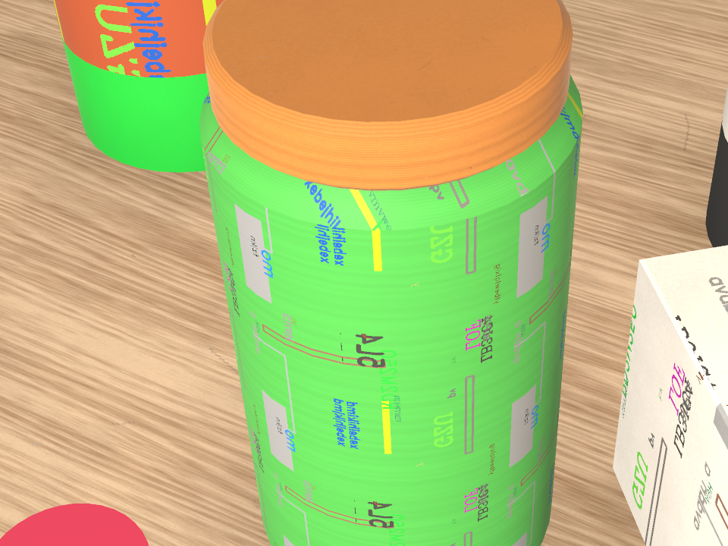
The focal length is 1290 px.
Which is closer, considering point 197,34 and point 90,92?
point 197,34

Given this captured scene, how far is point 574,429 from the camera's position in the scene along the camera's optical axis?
1.184 feet

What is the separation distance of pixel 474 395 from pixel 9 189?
0.249 m

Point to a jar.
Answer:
(396,259)

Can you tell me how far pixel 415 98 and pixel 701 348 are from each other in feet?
0.308

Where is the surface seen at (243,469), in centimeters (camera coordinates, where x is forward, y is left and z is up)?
(35.6, 3.3, -5.4)

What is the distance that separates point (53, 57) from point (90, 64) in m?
0.087

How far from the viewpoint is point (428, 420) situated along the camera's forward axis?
0.264 metres

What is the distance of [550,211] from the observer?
0.804ft

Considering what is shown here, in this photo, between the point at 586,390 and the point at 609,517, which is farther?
the point at 586,390

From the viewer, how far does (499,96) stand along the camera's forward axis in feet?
0.734

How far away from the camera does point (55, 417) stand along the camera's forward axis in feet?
1.226

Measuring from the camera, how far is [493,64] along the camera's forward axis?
0.759 feet

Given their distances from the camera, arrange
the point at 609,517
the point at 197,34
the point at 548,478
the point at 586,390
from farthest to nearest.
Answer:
the point at 197,34 → the point at 586,390 → the point at 609,517 → the point at 548,478

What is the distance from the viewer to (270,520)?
319 mm

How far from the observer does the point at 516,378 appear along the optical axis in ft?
0.878

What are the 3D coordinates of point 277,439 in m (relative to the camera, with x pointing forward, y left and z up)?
(0.285, 0.019, -0.037)

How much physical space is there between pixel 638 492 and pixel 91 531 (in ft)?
0.509
